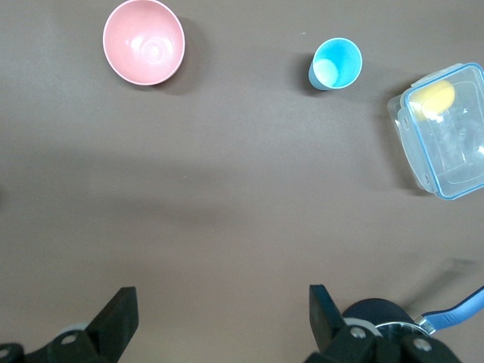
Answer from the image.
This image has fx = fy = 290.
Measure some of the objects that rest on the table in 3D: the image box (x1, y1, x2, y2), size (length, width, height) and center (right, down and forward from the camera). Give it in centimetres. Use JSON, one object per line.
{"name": "blue cup", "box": [309, 38, 362, 91], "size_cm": [8.7, 7.6, 5.6], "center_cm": [15.7, -19.5, 50.6]}

